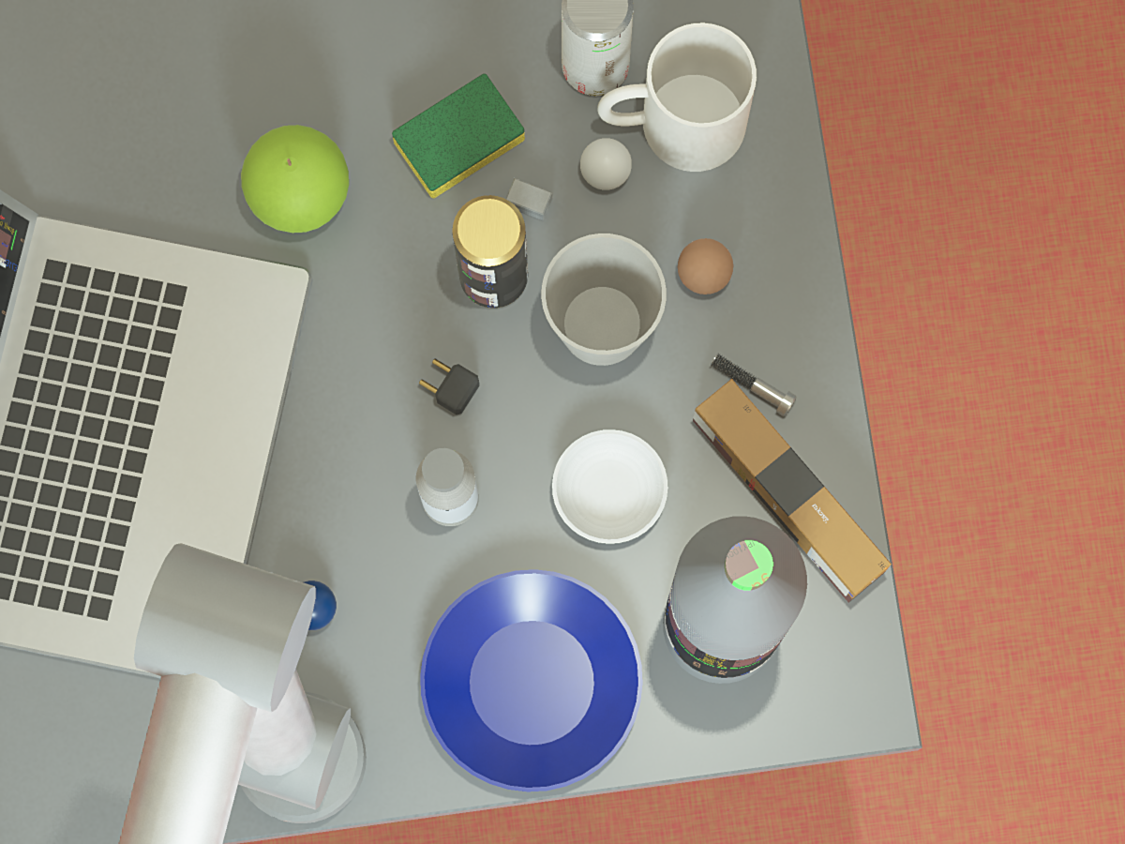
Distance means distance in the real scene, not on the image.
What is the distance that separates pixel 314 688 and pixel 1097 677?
3.272 feet

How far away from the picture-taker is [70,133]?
6.745 feet

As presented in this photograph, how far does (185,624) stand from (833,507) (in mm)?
679

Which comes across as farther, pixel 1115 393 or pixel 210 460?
pixel 1115 393

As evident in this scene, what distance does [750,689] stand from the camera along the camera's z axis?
1967 millimetres

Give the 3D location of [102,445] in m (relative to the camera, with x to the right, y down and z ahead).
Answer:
(-0.349, 0.018, 1.992)

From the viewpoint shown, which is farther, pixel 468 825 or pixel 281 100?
pixel 468 825

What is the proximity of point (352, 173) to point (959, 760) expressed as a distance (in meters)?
0.97

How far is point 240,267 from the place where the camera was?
2021 mm

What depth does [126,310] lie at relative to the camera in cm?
201.4

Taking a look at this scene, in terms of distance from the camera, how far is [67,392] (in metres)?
2.00

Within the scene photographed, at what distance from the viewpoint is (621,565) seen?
1986mm

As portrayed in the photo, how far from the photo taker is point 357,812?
6.396 feet

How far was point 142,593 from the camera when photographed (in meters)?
1.97

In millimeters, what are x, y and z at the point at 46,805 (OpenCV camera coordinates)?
(-383, 284, 1951)

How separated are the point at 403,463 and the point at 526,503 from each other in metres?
0.10

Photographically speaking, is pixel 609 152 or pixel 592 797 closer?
pixel 609 152

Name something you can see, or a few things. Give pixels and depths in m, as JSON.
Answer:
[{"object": "can", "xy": [490, 250], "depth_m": 1.897}, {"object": "laptop", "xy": [128, 420], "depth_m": 1.997}]
